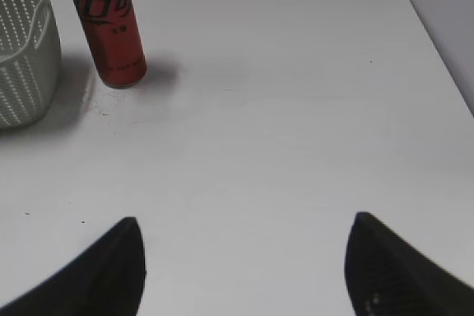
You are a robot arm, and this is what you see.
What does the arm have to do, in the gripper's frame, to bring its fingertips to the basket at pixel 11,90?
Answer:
23.2 cm to the left, 2.9 cm down, 31.1 cm forward.
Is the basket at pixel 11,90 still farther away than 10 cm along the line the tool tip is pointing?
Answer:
Yes.
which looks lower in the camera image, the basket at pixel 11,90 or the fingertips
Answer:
The fingertips.
